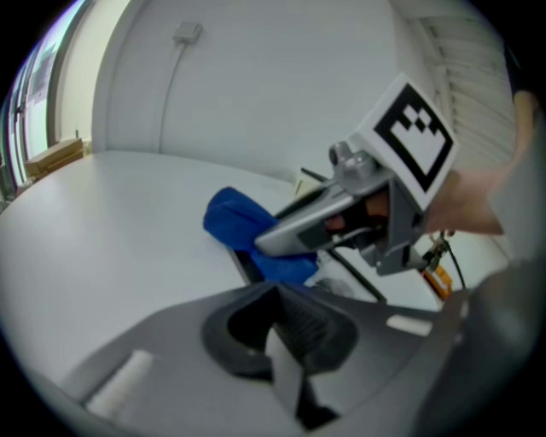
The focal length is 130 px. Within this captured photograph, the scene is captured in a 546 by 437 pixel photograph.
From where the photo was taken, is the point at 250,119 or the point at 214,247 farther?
the point at 250,119

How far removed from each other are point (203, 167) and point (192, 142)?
0.186 m

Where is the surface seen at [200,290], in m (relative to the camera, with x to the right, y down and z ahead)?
(-0.066, 0.065, 0.098)

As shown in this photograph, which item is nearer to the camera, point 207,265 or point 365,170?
point 365,170

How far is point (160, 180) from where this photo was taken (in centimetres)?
21.8

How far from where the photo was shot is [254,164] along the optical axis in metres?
0.541

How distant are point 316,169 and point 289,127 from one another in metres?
0.255

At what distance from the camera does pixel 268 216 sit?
0.420 feet

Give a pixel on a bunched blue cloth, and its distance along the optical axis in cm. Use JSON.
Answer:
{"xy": [234, 221], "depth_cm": 12.3}

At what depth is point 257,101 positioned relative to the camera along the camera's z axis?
0.392 metres

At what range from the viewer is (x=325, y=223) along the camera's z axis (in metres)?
0.088

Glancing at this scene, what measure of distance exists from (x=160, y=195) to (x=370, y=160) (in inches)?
11.22

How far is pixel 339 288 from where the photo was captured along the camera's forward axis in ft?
0.465

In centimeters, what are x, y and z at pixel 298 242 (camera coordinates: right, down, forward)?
(1.9, 1.9, 10.1)

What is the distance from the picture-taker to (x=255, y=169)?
55.6 centimetres

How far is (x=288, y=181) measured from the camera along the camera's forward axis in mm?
635

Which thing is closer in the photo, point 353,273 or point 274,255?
point 274,255
